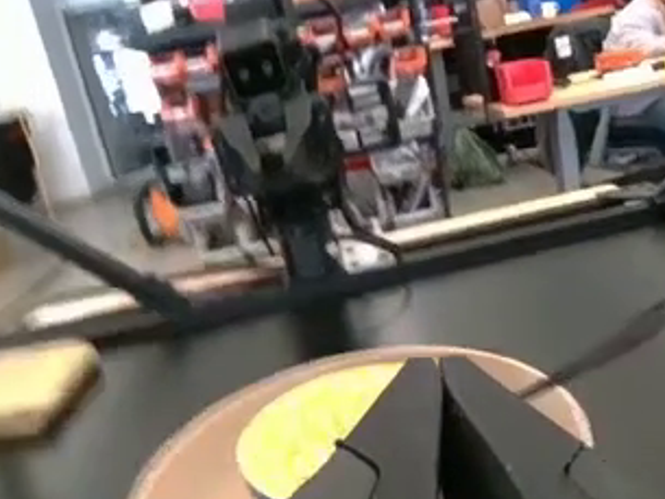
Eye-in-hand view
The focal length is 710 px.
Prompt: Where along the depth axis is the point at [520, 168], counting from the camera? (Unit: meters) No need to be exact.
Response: 3.64 m.

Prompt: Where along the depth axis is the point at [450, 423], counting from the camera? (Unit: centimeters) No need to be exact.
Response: 8 cm.

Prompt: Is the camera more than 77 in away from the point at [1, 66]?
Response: Yes.

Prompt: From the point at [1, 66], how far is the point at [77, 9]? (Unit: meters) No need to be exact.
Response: 0.65 m.

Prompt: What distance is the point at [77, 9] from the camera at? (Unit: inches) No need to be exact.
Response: 182 in.

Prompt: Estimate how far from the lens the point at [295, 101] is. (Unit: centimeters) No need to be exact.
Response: 54 cm.

